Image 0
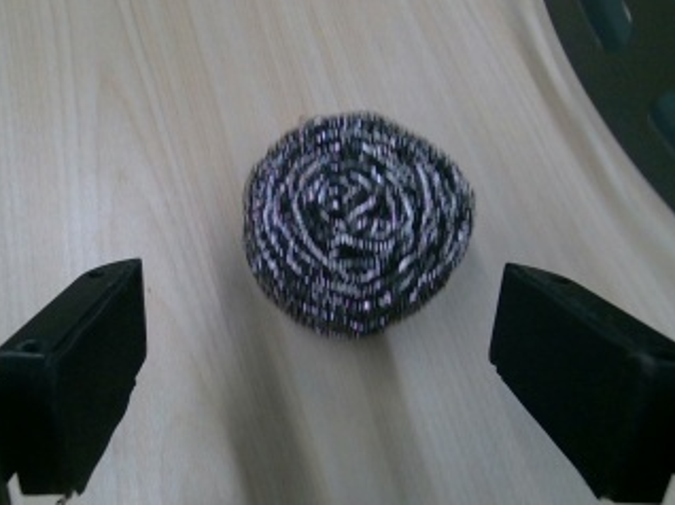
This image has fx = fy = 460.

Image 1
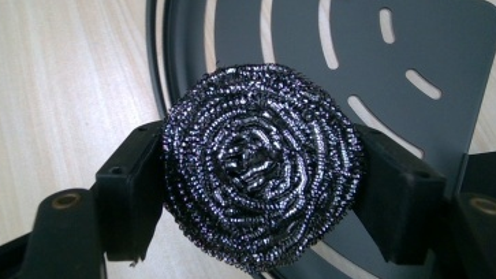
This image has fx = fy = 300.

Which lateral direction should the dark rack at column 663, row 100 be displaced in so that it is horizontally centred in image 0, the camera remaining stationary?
left

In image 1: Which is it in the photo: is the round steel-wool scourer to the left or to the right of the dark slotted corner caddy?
left

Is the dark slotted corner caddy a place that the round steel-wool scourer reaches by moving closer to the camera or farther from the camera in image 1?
farther

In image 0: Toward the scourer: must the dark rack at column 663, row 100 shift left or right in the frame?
left

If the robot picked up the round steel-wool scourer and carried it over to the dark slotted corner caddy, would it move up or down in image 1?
up

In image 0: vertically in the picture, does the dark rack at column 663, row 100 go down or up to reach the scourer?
down

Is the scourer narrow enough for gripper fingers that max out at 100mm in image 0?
yes

